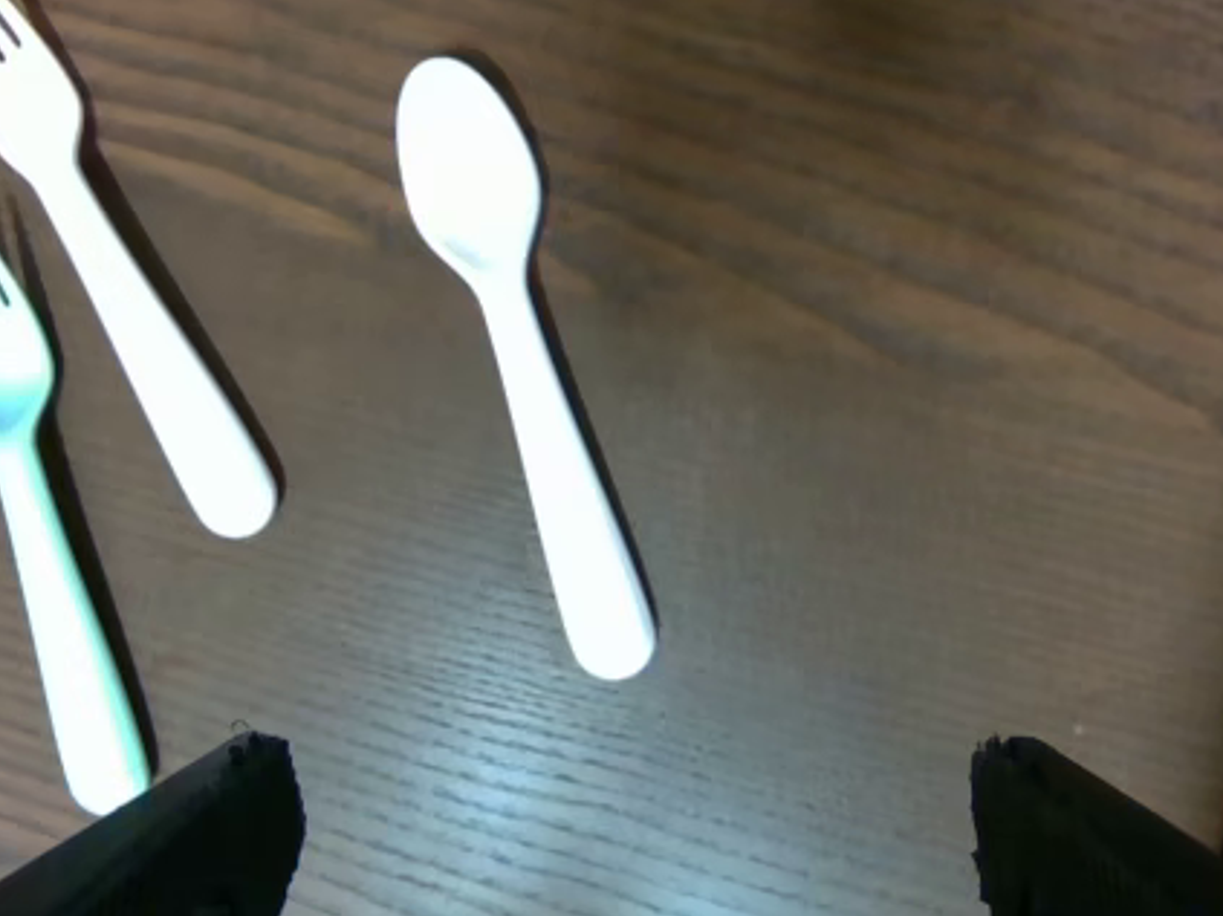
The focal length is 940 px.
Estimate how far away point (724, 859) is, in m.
0.25
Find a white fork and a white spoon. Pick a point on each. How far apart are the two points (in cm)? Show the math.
White fork: pixel (13, 76), depth ~ 23.9 cm
White spoon: pixel (466, 160), depth ~ 23.2 cm
Difference in the image plane ~ 12.1 cm
Depth difference = 23.9 - 23.2 = 0.7 cm
Distance = sqrt(difference in the image plane**2 + depth difference**2) = sqrt(12.1**2 + 0.7**2) = 12.1 cm
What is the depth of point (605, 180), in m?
0.24
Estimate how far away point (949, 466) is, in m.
0.24
